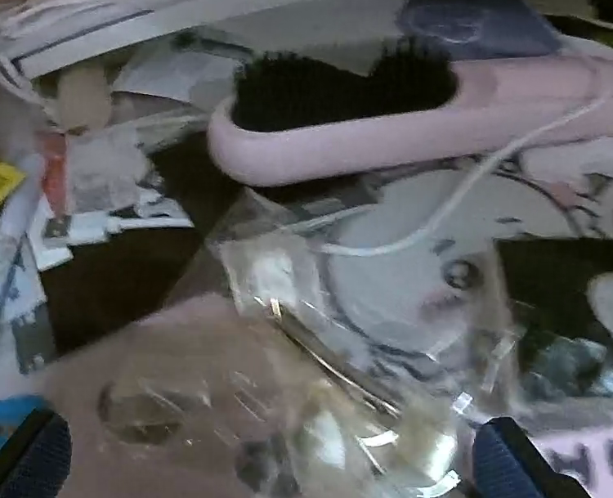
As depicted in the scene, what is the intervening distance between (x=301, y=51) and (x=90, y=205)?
0.332 feet

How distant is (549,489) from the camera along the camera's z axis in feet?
0.259

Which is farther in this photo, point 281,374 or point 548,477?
point 281,374

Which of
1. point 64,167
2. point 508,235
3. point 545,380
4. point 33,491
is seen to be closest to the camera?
point 33,491

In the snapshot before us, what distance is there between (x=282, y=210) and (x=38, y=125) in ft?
0.451

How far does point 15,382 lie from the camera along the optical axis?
0.455ft

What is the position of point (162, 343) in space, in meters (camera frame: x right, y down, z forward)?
(-0.044, 0.029, 0.148)

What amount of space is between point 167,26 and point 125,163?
0.063 m

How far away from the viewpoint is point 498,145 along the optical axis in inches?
7.23

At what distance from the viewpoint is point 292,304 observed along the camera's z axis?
138 mm

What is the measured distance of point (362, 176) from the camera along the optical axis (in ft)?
0.621

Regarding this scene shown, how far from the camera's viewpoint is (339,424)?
12.6 centimetres

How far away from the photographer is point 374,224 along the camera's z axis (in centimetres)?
17.5

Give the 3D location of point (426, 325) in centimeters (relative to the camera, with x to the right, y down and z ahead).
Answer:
(3.6, 2.3, 14.8)

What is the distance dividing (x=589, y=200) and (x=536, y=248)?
6.1cm

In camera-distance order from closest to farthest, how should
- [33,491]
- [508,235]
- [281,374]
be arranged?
[33,491], [281,374], [508,235]

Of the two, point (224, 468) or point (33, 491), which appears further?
point (224, 468)

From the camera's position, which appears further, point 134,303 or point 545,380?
point 134,303

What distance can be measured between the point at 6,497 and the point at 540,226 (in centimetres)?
18.2

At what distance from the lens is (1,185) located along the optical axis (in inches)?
7.13

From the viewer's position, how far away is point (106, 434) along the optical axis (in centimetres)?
12.9

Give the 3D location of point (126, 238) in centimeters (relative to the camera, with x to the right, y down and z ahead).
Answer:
(-6.5, -0.4, 17.3)

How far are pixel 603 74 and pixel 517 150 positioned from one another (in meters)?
0.061
